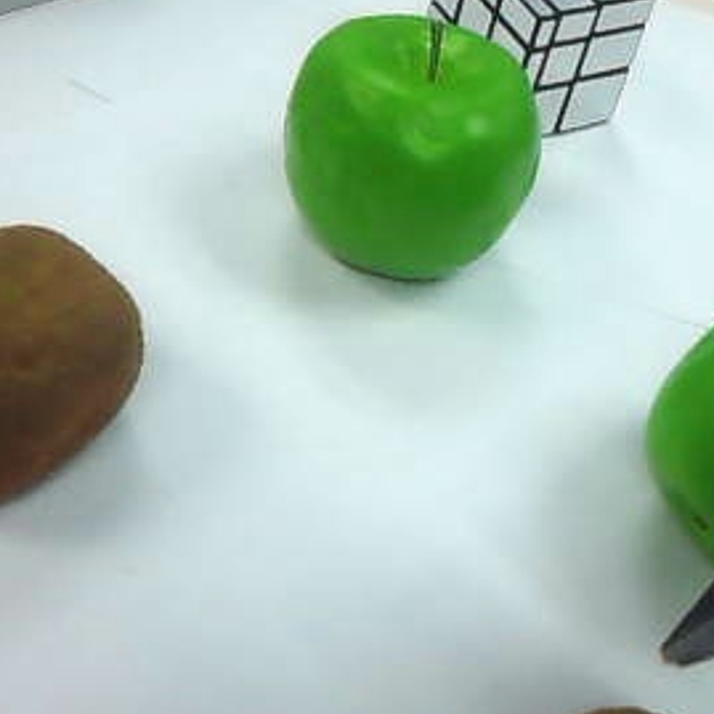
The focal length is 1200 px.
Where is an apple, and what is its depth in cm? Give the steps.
Location: (412, 123)
Opposite edges: (372, 269), (446, 24)
Size in the image = sqrt((446 - 372)^2 + (269 - 24)^2) = 256 px
Actual size: about 7.7 cm
Depth = focal length * actual size / size in the image = 1200 * 7.7 / 256 = 36.1 cm
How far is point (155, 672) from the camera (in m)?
0.29
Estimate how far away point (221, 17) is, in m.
0.46
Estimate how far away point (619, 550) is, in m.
0.35
